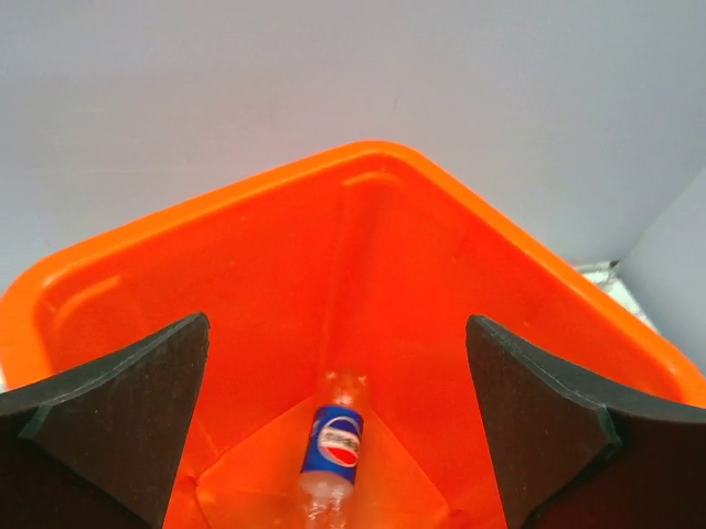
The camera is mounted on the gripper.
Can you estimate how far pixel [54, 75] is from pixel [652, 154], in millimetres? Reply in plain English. They're about 780 mm apart.
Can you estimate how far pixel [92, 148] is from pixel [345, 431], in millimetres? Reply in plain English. They're about 420 mm apart.
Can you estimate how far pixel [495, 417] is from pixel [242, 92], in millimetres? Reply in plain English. They're about 441 mm apart.
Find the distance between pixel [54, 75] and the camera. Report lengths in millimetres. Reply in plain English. 411 mm from the camera.
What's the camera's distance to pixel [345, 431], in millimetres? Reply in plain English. It's 473 mm away.
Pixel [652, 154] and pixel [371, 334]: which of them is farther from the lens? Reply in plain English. The more distant is pixel [652, 154].
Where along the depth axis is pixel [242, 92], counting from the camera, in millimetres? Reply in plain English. That's 459 mm.
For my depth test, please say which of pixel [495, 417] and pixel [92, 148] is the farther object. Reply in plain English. Pixel [92, 148] is further.
